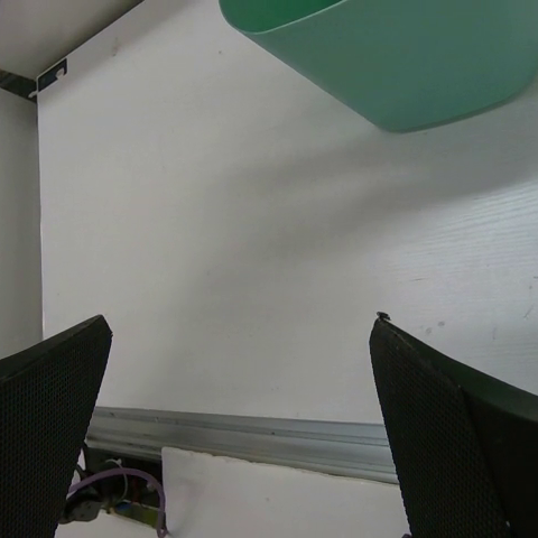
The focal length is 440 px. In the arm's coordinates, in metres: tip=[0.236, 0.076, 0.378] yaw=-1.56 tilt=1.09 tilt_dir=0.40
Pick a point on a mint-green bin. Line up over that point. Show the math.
Mint-green bin: pixel (415, 64)
Going straight down, the gripper lands at: (460, 316)
Gap right in the picture ≈ 0.002 m
Gap up in the picture ≈ 0.194 m
Picture right, in the arm's axes = (cos(yaw), sin(yaw)) = (cos(-1.56), sin(-1.56)) = (0.011, -1.000)
Picture up, in the arm's axes = (-sin(yaw), cos(yaw)) = (1.000, 0.011)
Move = gap right × picture right + gap up × picture up = 0.002 × (0.011, -1.000) + 0.194 × (1.000, 0.011) = (0.194, 0.000) m
Target = tip + move = (0.236, 0.076) + (0.194, 0.000) = (0.430, 0.076) m
Distance to move = √(0.194² + 0.000²) = 0.194 m
Lined up already (within 0.02 m)? 0.194 ≥ 0.02, so no
